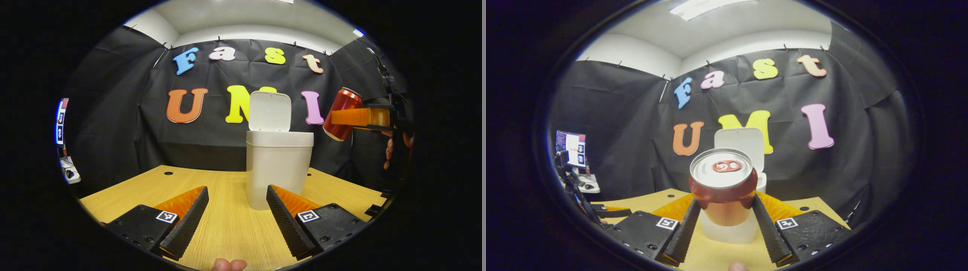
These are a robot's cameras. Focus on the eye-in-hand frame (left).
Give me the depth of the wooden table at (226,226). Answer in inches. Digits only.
9.1
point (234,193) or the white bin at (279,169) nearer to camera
white bin at (279,169)
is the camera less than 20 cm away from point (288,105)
no
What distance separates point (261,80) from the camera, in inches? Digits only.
29.0
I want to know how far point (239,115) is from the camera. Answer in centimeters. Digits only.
72.1
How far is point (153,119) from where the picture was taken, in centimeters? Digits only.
67.2
